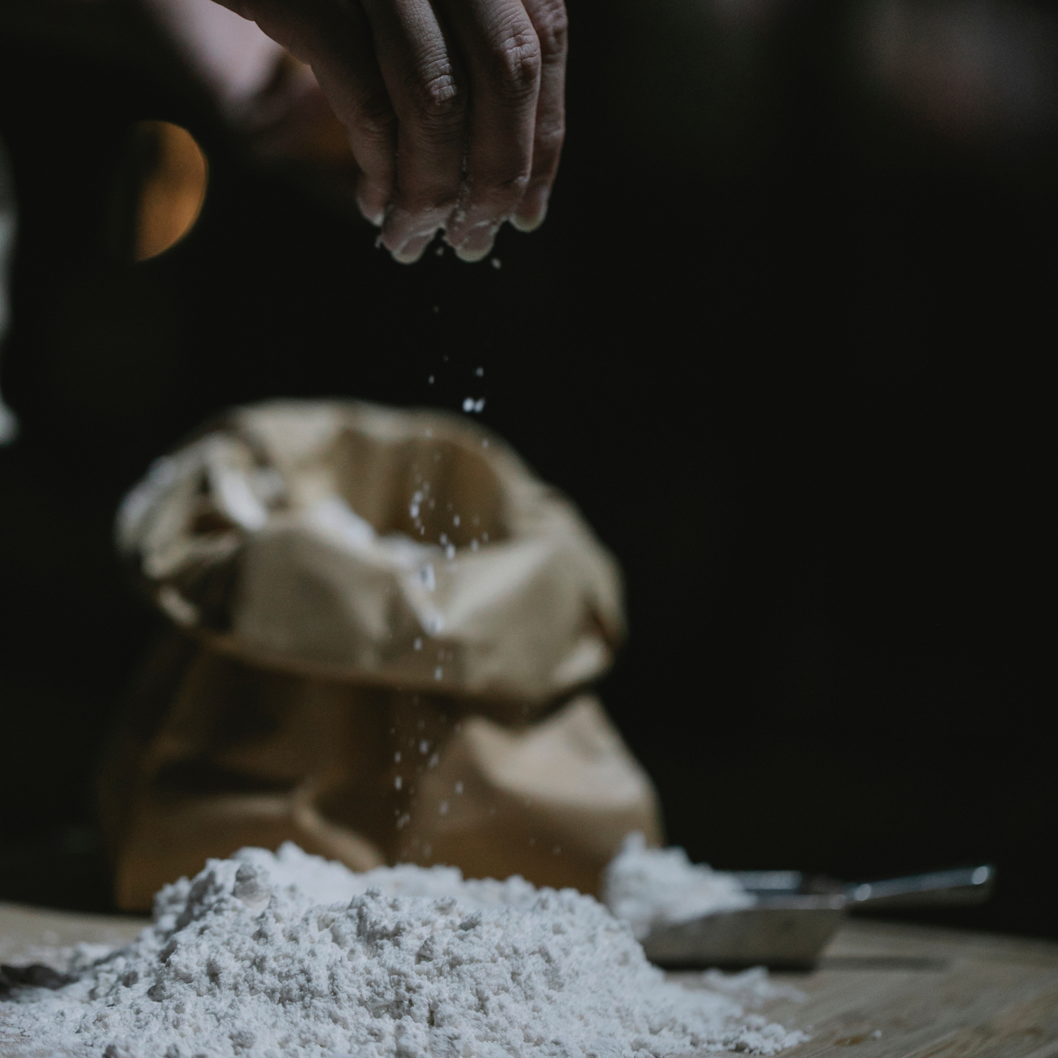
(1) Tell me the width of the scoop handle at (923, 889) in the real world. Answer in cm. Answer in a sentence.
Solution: The breadth of the scoop handle at (923, 889) is about 1.6 centimeters.
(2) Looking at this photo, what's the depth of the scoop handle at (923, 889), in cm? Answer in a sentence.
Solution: The scoop handle at (923, 889) has a depth from the camera of 85.3 centimeters.
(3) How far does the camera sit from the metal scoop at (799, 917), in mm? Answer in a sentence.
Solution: Looking through the camera, the metal scoop at (799, 917) is about 842 millimeters away.
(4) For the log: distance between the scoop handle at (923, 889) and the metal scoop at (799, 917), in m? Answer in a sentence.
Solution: The actual distance between the scoop handle at (923, 889) and the metal scoop at (799, 917) is close to 0.068 meters.
